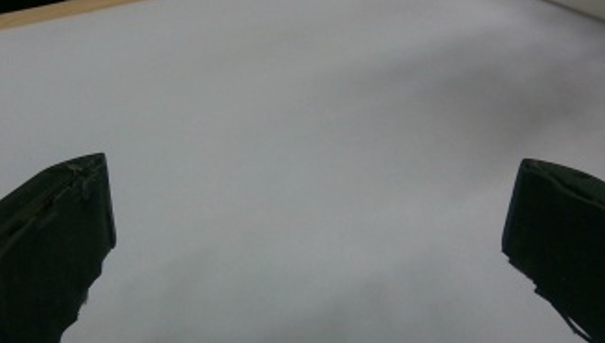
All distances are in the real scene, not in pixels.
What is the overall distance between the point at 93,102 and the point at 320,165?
0.521 ft

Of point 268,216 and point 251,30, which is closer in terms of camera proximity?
point 268,216

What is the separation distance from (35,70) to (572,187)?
33.1cm

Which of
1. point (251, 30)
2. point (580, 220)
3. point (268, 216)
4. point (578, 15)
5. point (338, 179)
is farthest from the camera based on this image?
point (578, 15)

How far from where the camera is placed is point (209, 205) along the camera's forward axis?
198 millimetres

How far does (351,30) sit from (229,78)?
12.3 centimetres

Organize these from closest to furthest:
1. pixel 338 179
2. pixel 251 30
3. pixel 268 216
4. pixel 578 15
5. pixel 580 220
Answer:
1. pixel 580 220
2. pixel 268 216
3. pixel 338 179
4. pixel 251 30
5. pixel 578 15

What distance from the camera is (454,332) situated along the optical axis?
160mm

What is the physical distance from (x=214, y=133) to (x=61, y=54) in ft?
0.546

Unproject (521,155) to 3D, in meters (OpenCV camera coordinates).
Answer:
(0.123, -0.009, 0.235)

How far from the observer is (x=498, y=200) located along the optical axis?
0.210 m

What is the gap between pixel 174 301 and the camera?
6.37 inches

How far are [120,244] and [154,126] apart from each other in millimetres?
87

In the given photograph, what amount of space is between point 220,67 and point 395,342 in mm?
219

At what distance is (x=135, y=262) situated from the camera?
0.173m

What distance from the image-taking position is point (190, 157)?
0.222 m

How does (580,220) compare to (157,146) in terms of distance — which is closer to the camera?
(580,220)

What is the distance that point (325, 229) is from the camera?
0.627 ft

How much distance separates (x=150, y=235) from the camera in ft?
0.602

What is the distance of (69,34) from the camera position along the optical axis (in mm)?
324

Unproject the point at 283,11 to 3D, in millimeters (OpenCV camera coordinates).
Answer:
(-18, -148, 364)

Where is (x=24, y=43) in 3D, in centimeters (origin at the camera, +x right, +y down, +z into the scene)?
(-23.0, -10.6, 31.0)

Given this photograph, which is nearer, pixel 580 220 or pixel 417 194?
pixel 580 220
